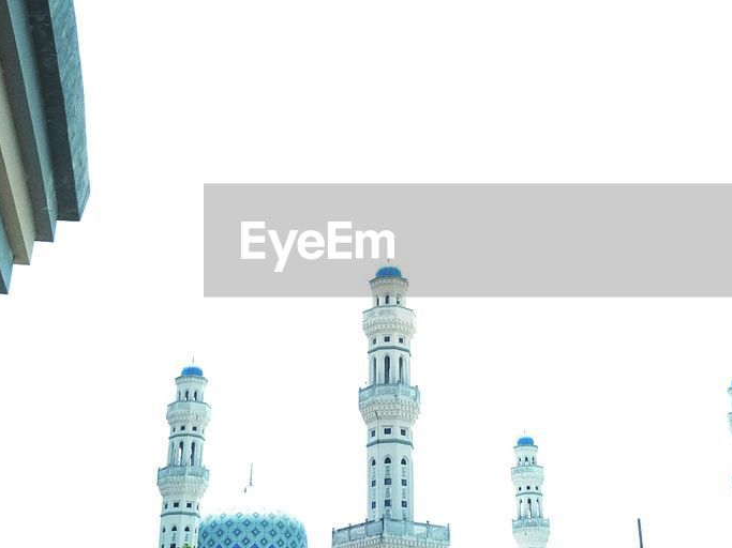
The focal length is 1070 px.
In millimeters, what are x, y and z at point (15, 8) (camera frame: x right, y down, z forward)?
(-2654, -2024, 8141)

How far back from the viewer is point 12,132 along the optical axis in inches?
374

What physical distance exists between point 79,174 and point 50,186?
32 cm

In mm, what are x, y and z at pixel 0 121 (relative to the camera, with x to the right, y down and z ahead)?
(-3048, -1280, 9003)

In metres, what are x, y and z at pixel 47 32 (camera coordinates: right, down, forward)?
(-2.56, -1.95, 8.65)

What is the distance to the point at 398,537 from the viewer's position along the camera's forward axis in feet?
193

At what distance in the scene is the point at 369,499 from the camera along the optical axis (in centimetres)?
5992

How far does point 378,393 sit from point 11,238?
50381mm

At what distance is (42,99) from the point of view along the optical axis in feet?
31.1

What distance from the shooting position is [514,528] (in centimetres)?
7976

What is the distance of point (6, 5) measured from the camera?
796 centimetres

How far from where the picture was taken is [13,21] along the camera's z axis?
8153 mm

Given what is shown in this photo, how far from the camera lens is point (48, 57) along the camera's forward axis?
29.3 feet

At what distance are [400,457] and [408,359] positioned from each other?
581 centimetres

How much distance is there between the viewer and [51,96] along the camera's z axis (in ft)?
31.0
